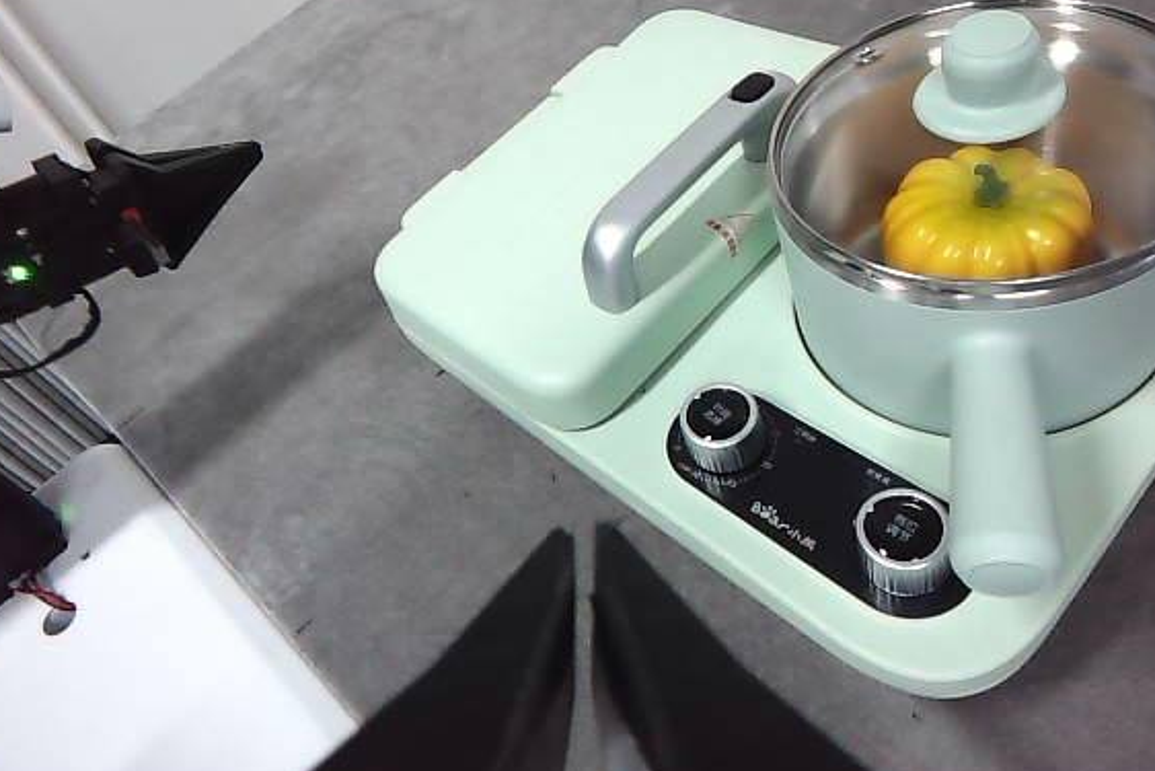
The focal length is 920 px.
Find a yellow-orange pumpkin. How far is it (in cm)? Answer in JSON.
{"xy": [989, 214], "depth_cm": 36.8}
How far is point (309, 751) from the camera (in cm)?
42.0
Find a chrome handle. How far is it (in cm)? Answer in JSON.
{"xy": [666, 196], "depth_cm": 40.5}
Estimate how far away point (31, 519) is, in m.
0.521
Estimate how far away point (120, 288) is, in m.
0.685
